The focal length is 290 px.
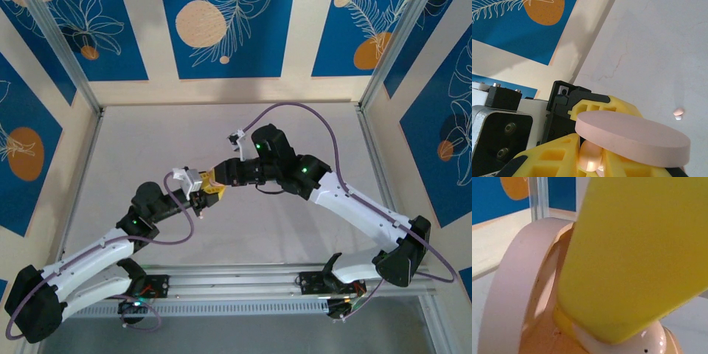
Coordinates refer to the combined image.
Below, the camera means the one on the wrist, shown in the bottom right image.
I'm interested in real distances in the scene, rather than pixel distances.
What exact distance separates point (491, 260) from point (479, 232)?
8.9 cm

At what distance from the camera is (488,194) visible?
751 millimetres

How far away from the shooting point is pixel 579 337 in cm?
6.8

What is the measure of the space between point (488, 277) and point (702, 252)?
759 millimetres

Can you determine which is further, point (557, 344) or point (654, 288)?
point (557, 344)

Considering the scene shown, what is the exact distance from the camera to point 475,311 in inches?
24.02

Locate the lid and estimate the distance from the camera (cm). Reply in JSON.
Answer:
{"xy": [514, 311], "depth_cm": 5.9}

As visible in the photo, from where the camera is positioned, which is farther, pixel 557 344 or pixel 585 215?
pixel 557 344

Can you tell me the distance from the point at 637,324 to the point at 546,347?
0.04 metres

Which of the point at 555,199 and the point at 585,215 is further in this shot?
the point at 555,199

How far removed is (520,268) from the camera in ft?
0.20

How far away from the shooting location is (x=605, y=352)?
6.4 centimetres

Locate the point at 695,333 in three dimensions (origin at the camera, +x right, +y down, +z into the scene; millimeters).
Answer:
(202, 130, 544)

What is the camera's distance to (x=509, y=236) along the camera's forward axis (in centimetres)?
84.8

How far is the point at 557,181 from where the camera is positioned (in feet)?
2.81

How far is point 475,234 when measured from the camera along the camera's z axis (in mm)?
743

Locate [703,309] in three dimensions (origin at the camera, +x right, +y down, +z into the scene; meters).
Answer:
(0.248, 0.095, 0.623)
